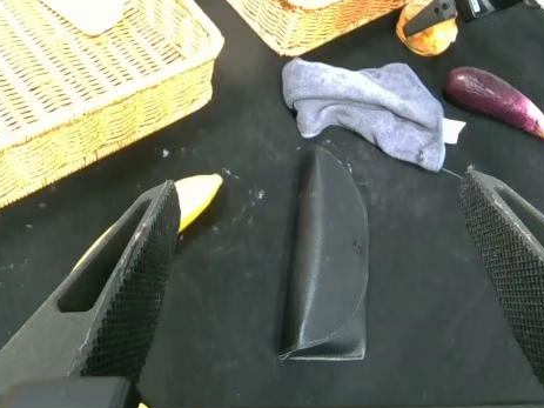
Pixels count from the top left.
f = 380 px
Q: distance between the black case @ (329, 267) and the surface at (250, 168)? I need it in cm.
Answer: Close to 12.0 cm.
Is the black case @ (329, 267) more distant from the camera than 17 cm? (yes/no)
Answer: Yes
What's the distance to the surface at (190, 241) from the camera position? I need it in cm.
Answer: 30.9 cm or so.
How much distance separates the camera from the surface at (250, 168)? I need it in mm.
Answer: Its depth is about 352 mm.
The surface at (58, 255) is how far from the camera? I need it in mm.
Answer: It's 280 mm away.
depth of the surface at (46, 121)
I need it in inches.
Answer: It's 9.9 in away.
